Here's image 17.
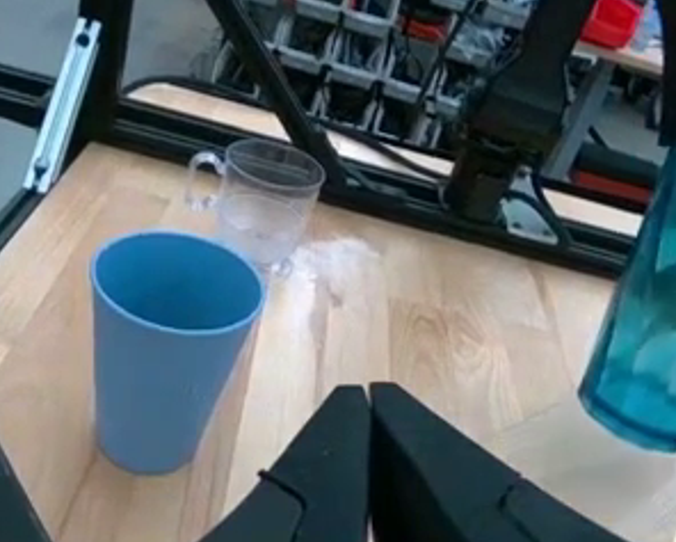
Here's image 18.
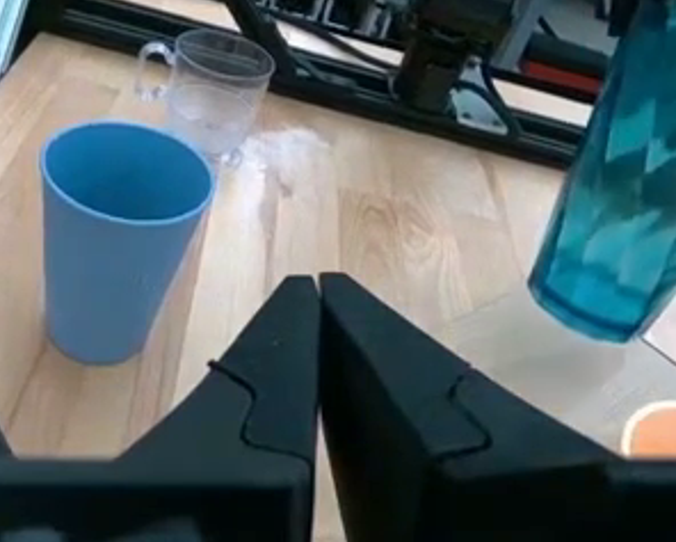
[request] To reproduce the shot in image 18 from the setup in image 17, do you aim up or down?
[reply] down
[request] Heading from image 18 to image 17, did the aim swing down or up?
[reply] up
